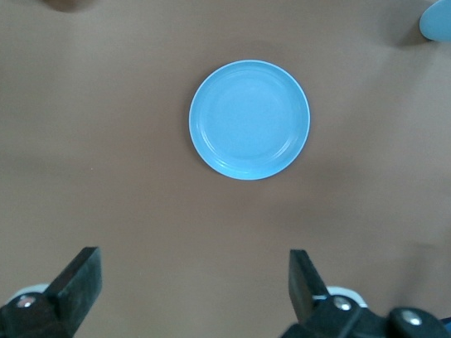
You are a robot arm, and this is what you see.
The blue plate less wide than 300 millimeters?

Yes

